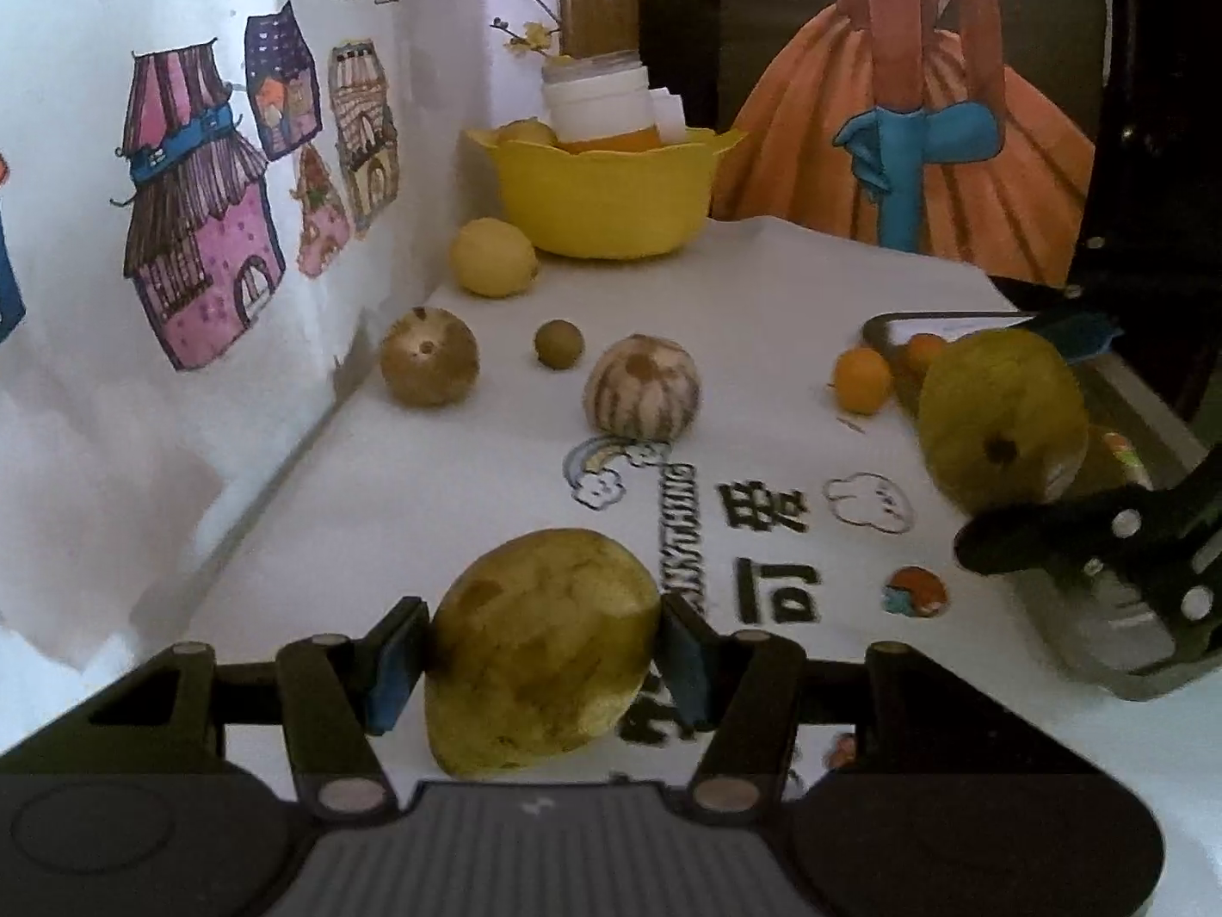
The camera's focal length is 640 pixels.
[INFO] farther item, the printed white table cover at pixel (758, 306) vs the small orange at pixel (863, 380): The printed white table cover.
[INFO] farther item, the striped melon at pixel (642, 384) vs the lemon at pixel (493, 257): The lemon.
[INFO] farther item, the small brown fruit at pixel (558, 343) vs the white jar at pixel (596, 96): The white jar.
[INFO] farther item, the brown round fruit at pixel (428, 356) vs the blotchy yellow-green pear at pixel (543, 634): The brown round fruit.
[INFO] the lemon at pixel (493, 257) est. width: 60 millimetres.
